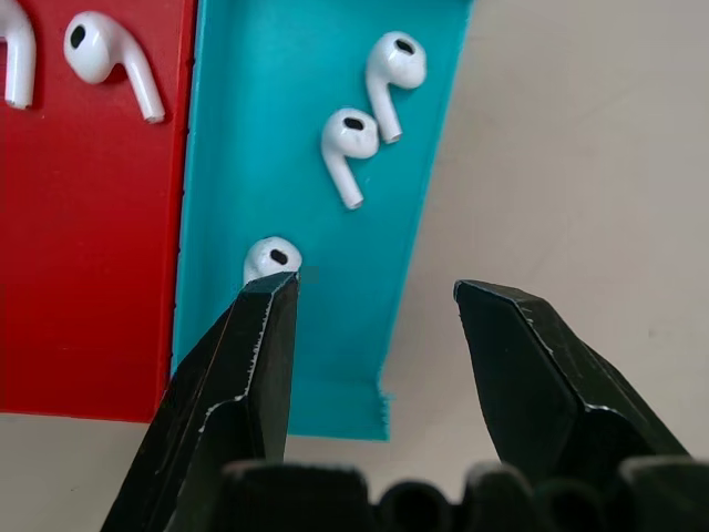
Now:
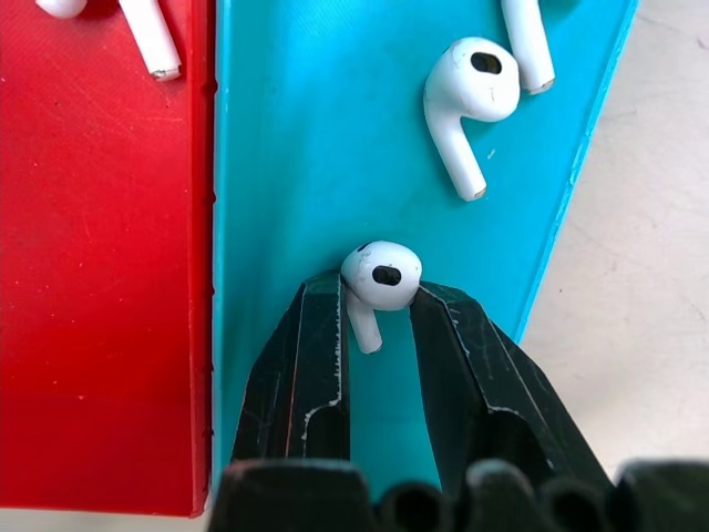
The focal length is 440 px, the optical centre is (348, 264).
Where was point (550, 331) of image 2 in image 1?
[415, 306]
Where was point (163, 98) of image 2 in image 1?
[152, 135]
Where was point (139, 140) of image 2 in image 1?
[132, 161]
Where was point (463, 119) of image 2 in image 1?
[345, 156]
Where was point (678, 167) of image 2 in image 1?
[488, 195]
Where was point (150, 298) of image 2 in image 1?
[129, 272]
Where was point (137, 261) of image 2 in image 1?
[123, 244]
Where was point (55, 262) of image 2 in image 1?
[62, 243]
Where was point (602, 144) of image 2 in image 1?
[438, 178]
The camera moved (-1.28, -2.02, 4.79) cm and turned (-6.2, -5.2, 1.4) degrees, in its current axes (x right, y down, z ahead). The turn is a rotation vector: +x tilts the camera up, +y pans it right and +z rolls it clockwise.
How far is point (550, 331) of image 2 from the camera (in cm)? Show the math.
In image 1: (415, 306)
Lens distortion: small
Without the rotation = (415, 306) rotated by (6.2, 5.2, -1.4) degrees = (457, 256)
Disparity in x = 457 - 550 = -93 px
Pixels from centre = 457 - 348 = 109 px
Depth = (focal length * move right - pixels from centre * move ahead) / disparity = (440 * (-1.28) - 109 * 4.79) / (-93) = (-563.2 - 522.11) / (-93) = -1085.31 / (-93) = 11.7 cm
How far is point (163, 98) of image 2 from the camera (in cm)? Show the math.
In image 1: (152, 135)
Lens distortion: small
Without the rotation = (152, 135) rotated by (6.2, 5.2, -1.4) degrees = (188, 92)
Disparity in x = 188 - 163 = 25 px
Pixels from centre = 188 - 348 = -160 px
Depth = (focal length * move right - pixels from centre * move ahead) / disparity = (440 * (-1.28) - (-160) * 4.79) / 25 = (-563.2 - (-766.4)) / 25 = 203.2 / 25 = 8.1 cm
